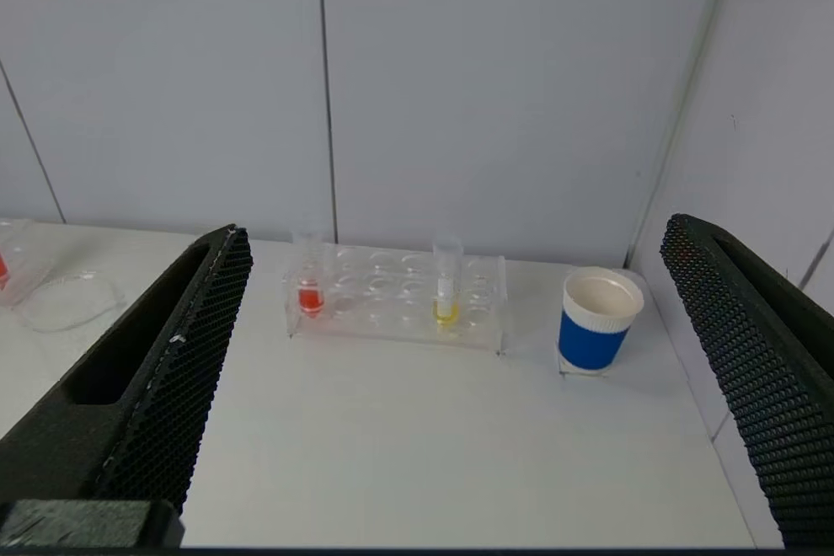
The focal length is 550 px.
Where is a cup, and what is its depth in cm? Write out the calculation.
Pixel: (602, 296)
Endpoints: (595, 373), (606, 269)
Span in pixels = √((606 − 595)² + (373 − 269)²) = 105 px
Physical span ≈ 10.8 cm
Distance = focal length × physical span / span in pixels = 550 × 10.8 / 105 = 56.6 cm
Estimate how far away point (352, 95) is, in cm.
63.4
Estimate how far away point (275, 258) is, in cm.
71.9
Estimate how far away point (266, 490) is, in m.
0.460
